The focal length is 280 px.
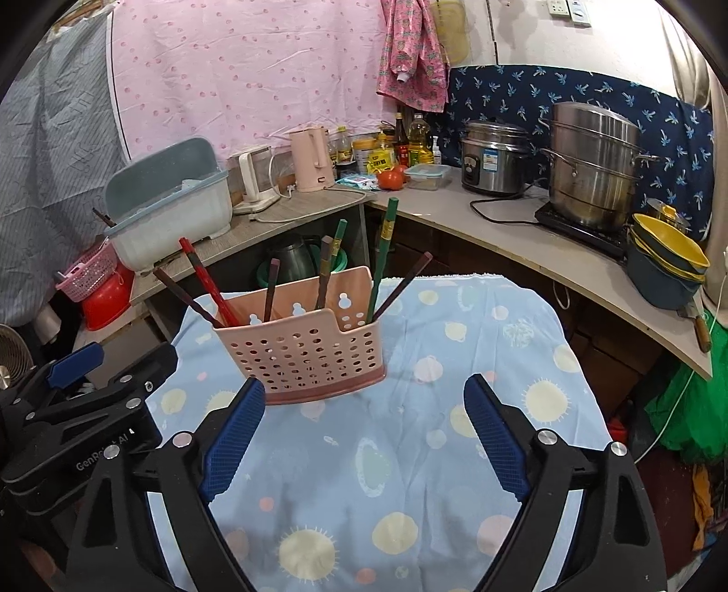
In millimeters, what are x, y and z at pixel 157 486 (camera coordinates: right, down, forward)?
(-63, 55, 54)

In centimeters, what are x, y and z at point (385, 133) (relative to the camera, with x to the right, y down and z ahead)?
(8.9, -78.2, 110.4)

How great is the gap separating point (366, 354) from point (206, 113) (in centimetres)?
96.9

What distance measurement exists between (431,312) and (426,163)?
2.733 feet

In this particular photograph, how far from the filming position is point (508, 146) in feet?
2.370

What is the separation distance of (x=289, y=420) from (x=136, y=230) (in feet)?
2.150

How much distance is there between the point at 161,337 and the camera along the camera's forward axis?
68.5 centimetres

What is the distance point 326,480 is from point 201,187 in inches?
28.97

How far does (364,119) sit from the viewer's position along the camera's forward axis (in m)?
1.115

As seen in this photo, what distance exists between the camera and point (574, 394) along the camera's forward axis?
29.2 cm

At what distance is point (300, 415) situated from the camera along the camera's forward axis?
34.5cm

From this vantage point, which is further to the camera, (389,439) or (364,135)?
(364,135)

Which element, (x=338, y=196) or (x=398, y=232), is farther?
(x=398, y=232)

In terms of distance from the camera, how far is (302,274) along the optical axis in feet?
3.222

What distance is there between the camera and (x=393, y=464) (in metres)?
0.281

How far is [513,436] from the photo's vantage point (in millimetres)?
72

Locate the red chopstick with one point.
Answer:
[207, 282]

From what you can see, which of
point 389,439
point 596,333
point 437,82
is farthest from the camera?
point 437,82
